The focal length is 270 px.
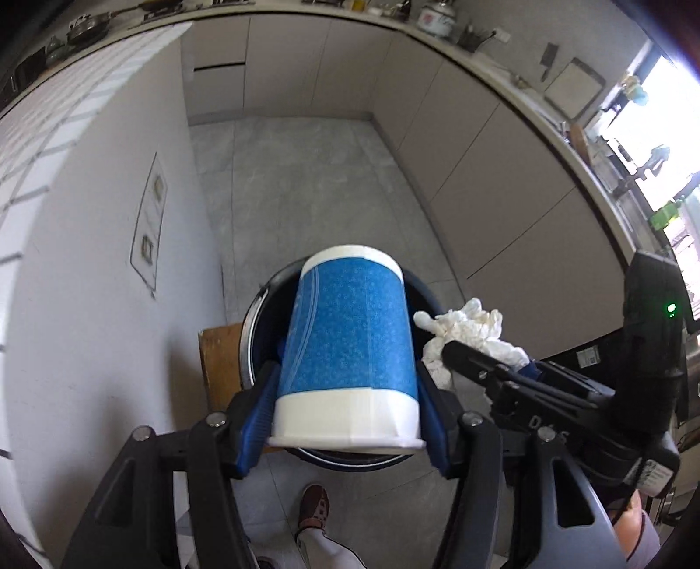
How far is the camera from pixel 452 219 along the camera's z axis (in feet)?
3.813

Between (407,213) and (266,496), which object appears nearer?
(266,496)

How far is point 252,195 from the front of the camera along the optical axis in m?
1.160

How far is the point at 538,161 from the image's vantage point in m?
0.637

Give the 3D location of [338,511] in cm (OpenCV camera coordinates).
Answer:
(-1.6, 76.4, 74.1)

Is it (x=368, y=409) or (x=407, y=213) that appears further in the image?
(x=407, y=213)

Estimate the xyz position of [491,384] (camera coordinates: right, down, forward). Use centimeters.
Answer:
(9.5, 5.5, 14.6)

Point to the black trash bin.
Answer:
(252, 333)

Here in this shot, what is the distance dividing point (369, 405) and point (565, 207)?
92.6 cm

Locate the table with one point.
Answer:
(101, 280)

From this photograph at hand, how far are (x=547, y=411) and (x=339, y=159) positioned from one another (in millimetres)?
1560

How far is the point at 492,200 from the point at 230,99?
5.140 ft

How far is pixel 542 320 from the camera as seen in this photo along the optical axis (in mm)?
780

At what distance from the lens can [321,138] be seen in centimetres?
144.1

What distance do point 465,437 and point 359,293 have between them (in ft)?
0.231

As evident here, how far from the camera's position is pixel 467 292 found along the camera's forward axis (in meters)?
1.171

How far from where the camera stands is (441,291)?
120.0 centimetres

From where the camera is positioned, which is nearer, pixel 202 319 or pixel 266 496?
pixel 202 319

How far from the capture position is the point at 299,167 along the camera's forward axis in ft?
4.265

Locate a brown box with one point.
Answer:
[219, 363]
